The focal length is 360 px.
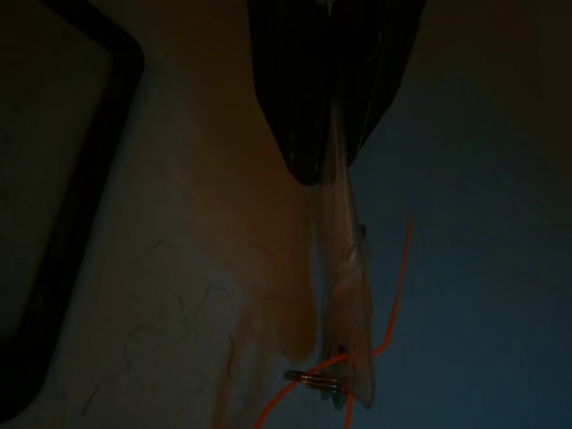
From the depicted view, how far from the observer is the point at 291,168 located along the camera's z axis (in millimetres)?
87

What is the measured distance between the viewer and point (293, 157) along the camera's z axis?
83mm

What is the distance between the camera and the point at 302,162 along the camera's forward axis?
0.084 meters
